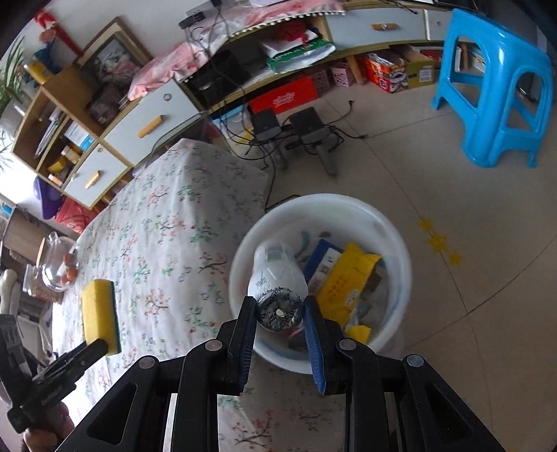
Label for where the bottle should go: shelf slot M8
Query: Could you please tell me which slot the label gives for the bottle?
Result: Slot M8
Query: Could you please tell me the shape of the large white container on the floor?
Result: The large white container is round.
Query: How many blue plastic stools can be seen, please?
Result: One stool
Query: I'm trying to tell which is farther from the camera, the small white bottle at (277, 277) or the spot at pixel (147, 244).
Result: the spot at pixel (147, 244)
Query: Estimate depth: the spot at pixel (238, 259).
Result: 253 mm
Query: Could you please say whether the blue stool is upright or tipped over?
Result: Upright
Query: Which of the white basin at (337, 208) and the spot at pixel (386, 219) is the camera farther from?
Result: the white basin at (337, 208)
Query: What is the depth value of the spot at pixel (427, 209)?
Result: 499 mm
